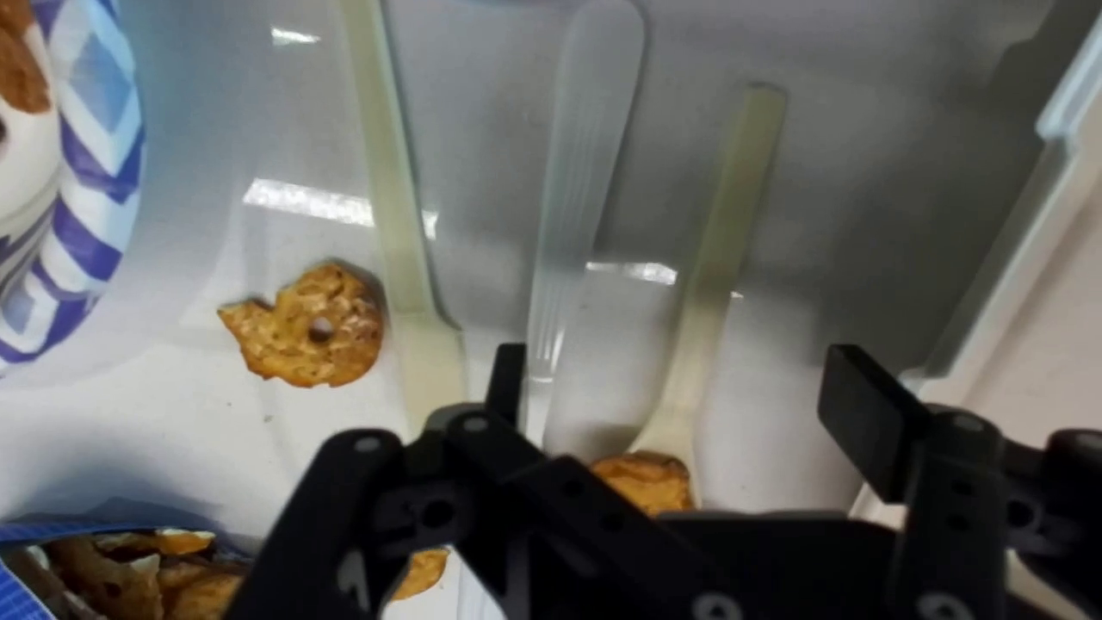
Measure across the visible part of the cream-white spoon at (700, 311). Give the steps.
Physical span ≈ 10.2 cm
Endpoints: (669, 455), (749, 87)
Span in pixels = √((749 − 669)² + (455 − 87)²) = 377 px
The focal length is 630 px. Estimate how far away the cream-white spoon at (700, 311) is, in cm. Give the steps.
Depth = focal length × physical span ÷ span in pixels = 630 × 10.2 ÷ 377 = 17.0 cm
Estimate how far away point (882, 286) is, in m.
0.166
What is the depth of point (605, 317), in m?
0.168
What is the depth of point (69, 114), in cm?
10.9
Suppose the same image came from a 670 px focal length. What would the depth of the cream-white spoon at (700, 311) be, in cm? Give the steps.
Depth = focal length × physical span ÷ span in pixels = 670 × 10.2 ÷ 377 = 18.1 cm
